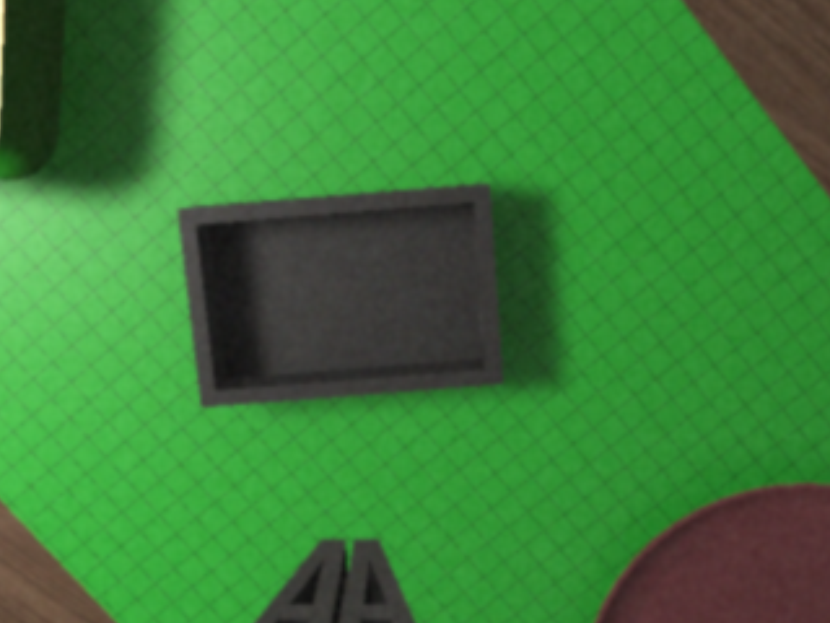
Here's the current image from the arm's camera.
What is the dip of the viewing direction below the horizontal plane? 81 degrees
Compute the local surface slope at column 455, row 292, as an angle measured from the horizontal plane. 0 degrees
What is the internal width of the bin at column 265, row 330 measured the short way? 2 inches
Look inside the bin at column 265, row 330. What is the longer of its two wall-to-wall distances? 3 inches
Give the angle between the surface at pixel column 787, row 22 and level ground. 0 degrees
